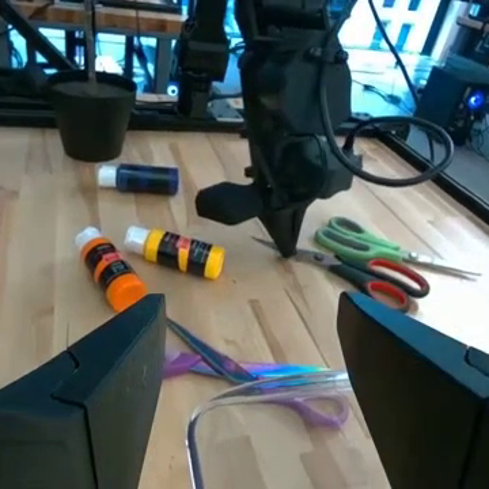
<question>If the gripper were lined up over the green-handled scissors at [341, 237] but meant to reach the purple scissors at [224, 366], which way should it shift in the image, right or left?</question>
<answer>left</answer>
<question>Someone faces the lens and wants the yellow paint bottle at [166, 249]. Starting from the green-handled scissors at [341, 237], which way should they reach, their left or right?</question>
<answer>right</answer>
